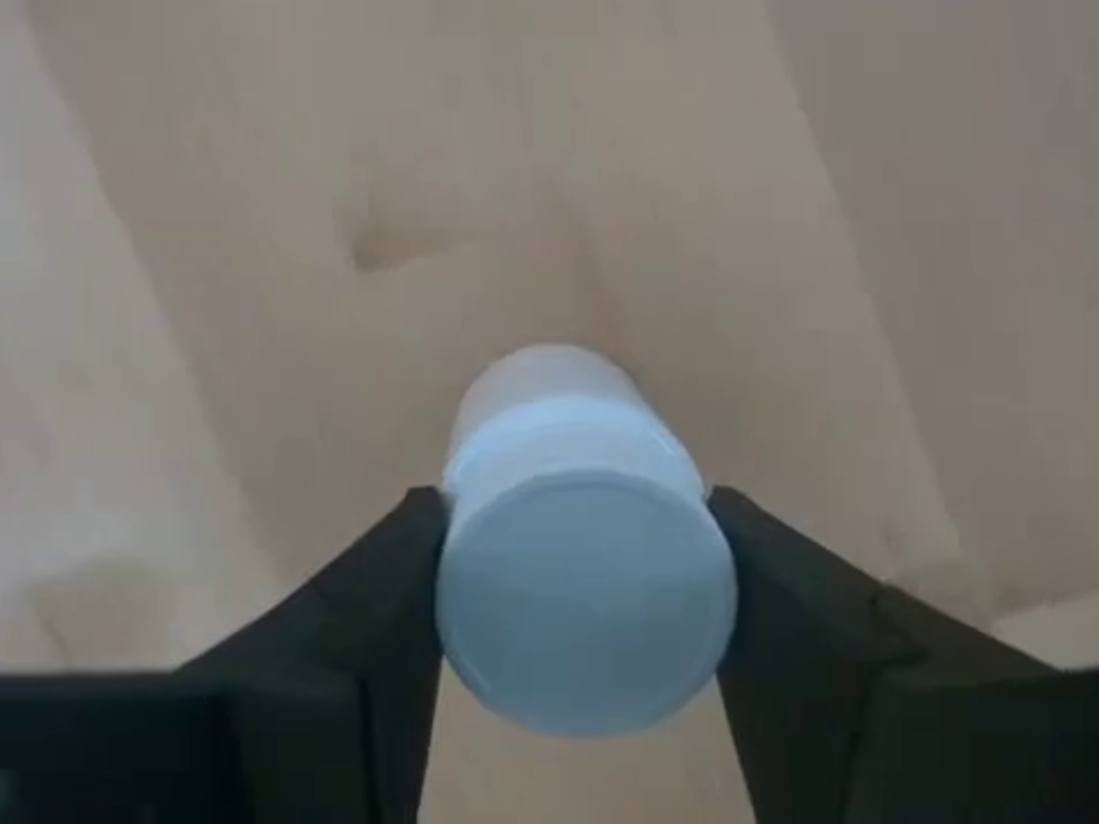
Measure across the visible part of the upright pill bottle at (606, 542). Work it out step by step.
True span ≈ 3.2 cm
Opposite edges: (446, 533), (729, 549)
Span in pixels = √((729 − 446)² + (549 − 533)²) = 283 px
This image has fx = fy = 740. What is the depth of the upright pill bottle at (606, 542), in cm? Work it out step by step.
Depth = focal length × true span / span in pixels = 740 × 3.2 / 283 = 8.4 cm
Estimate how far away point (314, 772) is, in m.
0.06
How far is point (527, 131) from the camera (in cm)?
15.1
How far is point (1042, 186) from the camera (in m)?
0.14
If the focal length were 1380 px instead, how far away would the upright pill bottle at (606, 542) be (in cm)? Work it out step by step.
Depth = focal length × true span / span in pixels = 1380 × 3.2 / 283 = 15.6 cm
